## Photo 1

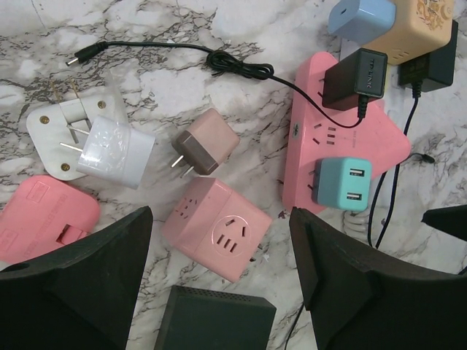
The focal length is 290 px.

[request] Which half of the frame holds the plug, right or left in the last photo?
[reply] Right
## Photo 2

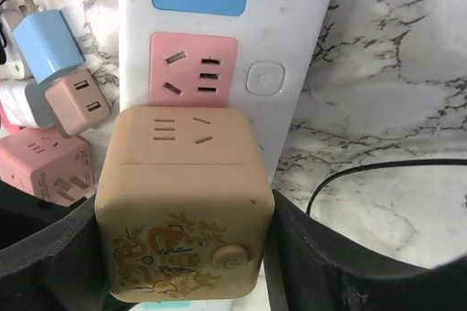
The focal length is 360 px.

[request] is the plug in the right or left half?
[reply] Left
